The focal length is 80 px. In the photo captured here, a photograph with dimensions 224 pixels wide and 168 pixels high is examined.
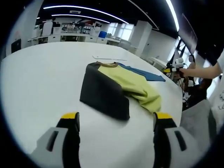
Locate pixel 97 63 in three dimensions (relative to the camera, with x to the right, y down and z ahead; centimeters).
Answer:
(-7.5, -10.5, 36.8)

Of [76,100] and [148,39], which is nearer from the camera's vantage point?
[76,100]

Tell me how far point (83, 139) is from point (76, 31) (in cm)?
383.5

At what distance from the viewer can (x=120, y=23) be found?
5.138 m

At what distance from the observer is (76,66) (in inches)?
12.42

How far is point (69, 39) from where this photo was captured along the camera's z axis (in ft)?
7.593

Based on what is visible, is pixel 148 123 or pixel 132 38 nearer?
pixel 148 123

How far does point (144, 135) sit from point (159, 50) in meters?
5.465

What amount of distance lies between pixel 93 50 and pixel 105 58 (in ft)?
0.582

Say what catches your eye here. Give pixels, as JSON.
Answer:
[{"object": "white worktop", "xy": [41, 76]}]

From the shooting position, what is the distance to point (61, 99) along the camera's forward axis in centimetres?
16.6

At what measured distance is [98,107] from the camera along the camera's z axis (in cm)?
18.4

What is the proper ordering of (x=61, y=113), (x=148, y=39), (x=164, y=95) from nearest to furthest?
(x=61, y=113) < (x=164, y=95) < (x=148, y=39)

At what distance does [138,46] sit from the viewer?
13.060ft

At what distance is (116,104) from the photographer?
179mm

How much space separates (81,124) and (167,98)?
16.61 inches

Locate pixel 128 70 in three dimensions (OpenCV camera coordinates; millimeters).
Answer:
(99, -79, 433)

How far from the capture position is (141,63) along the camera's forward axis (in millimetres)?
734
